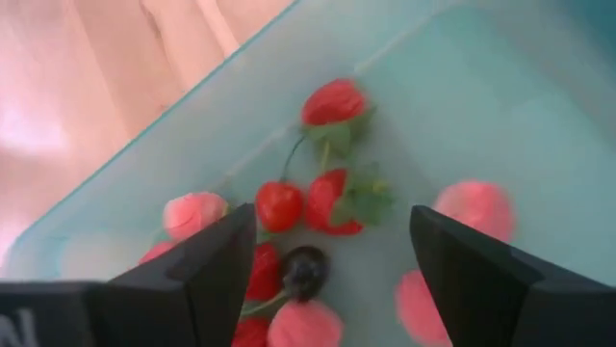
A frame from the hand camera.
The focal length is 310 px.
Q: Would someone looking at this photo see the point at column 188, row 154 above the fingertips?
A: Yes.
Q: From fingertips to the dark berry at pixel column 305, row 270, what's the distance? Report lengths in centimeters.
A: 4.5 centimeters.
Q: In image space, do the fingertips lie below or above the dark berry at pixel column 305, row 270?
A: Above.
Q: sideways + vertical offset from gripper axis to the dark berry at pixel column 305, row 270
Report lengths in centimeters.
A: Left 1.2 centimeters and down 3.7 centimeters.
